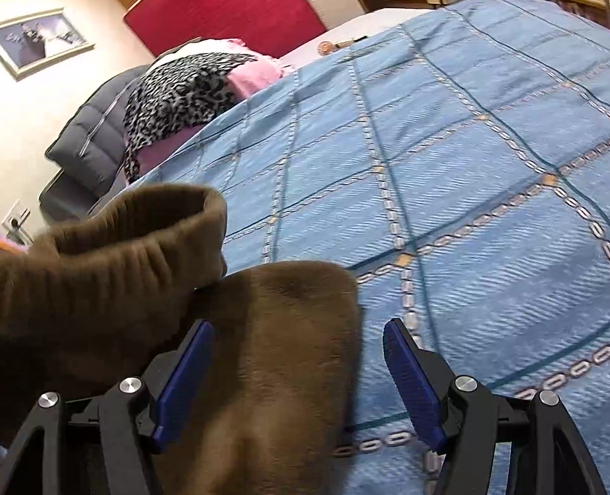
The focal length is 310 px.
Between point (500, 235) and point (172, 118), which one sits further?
point (172, 118)

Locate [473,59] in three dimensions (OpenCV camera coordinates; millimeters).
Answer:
(256, -282, 345)

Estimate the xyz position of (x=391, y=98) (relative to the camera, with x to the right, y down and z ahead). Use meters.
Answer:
(0.129, -0.220, 0.400)

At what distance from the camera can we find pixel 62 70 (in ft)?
4.726

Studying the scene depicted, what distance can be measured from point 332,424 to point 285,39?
3577 millimetres

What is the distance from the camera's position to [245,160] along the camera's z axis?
535mm

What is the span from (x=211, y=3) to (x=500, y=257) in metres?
3.687

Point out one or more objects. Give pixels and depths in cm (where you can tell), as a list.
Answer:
- grey cushion [95,130]: 134.8 cm
- bedspread [523,219]: 17.2 cm
- flat pants [269,368]: 15.9 cm
- raised cuff [100,269]

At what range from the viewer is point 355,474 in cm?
12.7

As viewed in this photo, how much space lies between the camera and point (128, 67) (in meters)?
2.257

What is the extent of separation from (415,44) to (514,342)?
0.557m

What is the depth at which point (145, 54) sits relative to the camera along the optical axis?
2626 mm

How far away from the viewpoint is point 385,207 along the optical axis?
0.268 meters

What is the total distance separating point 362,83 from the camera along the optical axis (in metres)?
0.479

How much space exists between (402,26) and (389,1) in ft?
18.121

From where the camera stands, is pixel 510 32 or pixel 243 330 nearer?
pixel 243 330

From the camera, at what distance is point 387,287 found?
210 millimetres

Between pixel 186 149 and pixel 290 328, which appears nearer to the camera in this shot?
pixel 290 328
